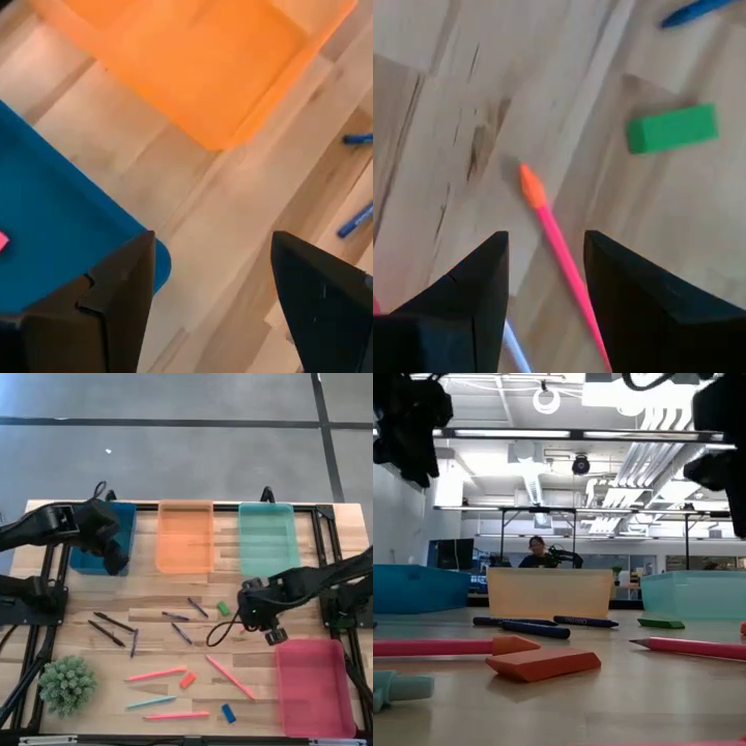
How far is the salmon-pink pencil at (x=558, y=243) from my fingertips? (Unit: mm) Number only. 88
